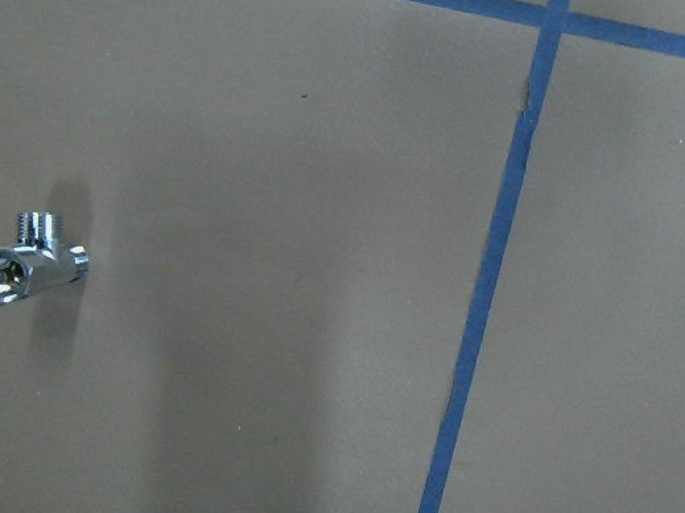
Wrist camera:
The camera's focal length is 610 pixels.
Prompt: Need to know the nearer one: the surface at (x=601, y=37) or the surface at (x=79, y=478).
Response: surface at (x=601, y=37)

Prompt: The surface at (x=108, y=417) is less than 22 cm from camera, true? (yes/no)
Response: no

Prompt: Along the viewing direction, how far away is the surface at (x=272, y=13) (cm)? Just the number.
Response: 29.8

Prompt: camera to the surface at (x=165, y=63) distance pls
[cm] Just the number.
Response: 30.4

Prompt: depth from camera for the surface at (x=639, y=228)
[cm] Just the number.
Response: 29.4

Prompt: If I drew a straight line from the surface at (x=652, y=52) to the surface at (x=272, y=13), how long would it be (cm)? Just the number.
Response: 18.3

Prompt: Along the viewing direction, how far away is the surface at (x=652, y=52) (cm)? Just the number.
Response: 28.5

